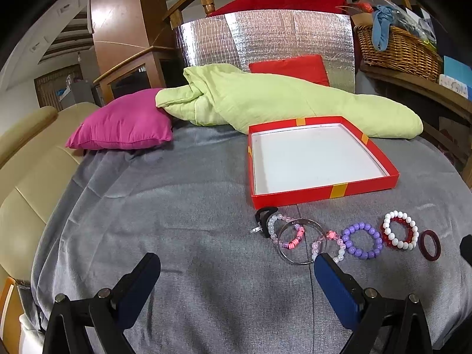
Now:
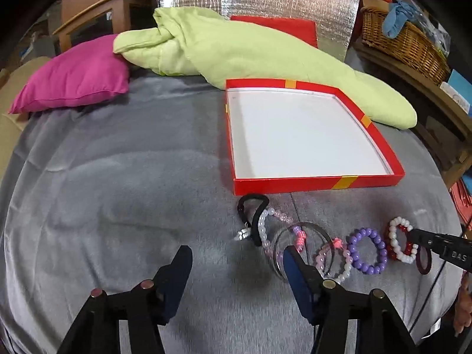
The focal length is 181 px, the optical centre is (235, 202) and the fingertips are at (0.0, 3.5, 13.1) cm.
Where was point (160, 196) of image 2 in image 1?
[201, 211]
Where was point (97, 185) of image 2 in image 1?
[153, 206]
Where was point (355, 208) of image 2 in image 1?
[351, 209]
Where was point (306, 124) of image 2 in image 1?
[313, 153]
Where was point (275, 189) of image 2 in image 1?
[284, 201]
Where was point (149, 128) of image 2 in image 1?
[192, 168]
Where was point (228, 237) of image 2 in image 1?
[247, 233]
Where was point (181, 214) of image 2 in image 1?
[216, 221]
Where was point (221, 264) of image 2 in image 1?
[241, 251]
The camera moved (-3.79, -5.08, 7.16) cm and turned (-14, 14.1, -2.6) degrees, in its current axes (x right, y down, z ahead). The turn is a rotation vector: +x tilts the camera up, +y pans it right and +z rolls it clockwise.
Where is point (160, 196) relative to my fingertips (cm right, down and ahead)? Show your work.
In image 1: (201, 211)
Lens distortion: small
With the camera's turn undone = (201, 211) rotated by (14, -14.1, 2.6) degrees = (151, 162)
Disparity in y = 162 − 196 = -34 px
Pixels from centre = 162 − 202 = -40 px
Depth = (focal length × move down − pixels from centre × move ahead) ÷ disparity = (181 × (-5.08) − (-40) × 7.16) ÷ (-34) = (-919.48 − (-286.4)) ÷ (-34) = -633.08 ÷ (-34) = 18.6 cm
Right of the camera ≈ -8.3 cm
Down from the camera ≈ -0.6 cm
Offset = (right, down, depth) − fingertips = (-8.3, -0.6, 18.6) − (0.0, 3.5, 13.1) = (-8.3, -4.1, 5.5) cm
Between the fingers? no
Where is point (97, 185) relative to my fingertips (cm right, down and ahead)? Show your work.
In image 1: (153, 206)
Lens distortion: too large to triangulate
Depth ≈ 19.6 cm
Right of the camera ≈ -19.0 cm
Down from the camera ≈ -2.3 cm
Offset = (right, down, depth) − fingertips = (-19.0, -2.3, 19.6) − (0.0, 3.5, 13.1) = (-19.0, -5.8, 6.5) cm
Between the fingers? no
